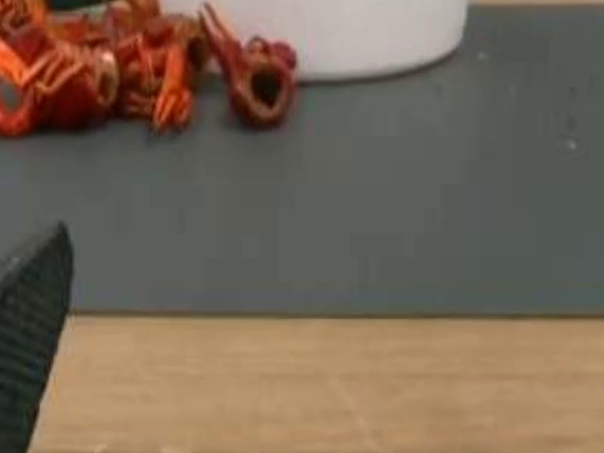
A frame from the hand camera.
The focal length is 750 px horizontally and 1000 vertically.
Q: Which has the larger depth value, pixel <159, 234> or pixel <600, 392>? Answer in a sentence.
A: Between pixel <159, 234> and pixel <600, 392>, the object deeper in the scene is pixel <159, 234>.
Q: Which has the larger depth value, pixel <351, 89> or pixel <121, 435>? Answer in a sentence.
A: Between pixel <351, 89> and pixel <121, 435>, the object deeper in the scene is pixel <351, 89>.
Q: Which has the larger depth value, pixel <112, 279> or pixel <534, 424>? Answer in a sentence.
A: Between pixel <112, 279> and pixel <534, 424>, the object deeper in the scene is pixel <112, 279>.
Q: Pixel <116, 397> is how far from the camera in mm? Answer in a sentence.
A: From the viewpoint of this photo, pixel <116, 397> is 185 millimeters away.
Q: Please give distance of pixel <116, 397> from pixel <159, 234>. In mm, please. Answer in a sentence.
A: The distance separating pixel <116, 397> and pixel <159, 234> is roughly 76 millimeters.
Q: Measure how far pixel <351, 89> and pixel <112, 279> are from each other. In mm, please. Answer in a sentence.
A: Going straight from pixel <351, 89> to pixel <112, 279> covers 190 millimeters.
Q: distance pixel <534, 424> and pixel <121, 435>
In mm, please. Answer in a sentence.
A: The estimated distance from pixel <121, 435> to pixel <534, 424> is 94 millimeters.
